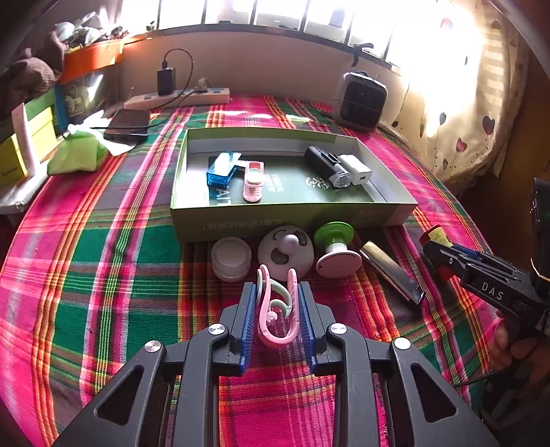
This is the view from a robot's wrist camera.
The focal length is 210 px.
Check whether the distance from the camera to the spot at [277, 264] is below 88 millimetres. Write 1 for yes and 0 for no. 0
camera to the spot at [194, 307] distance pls 126 millimetres
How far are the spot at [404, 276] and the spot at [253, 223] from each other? 137 millimetres
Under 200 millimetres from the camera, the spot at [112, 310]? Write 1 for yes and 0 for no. 1
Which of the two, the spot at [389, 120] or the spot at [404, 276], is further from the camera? the spot at [389, 120]
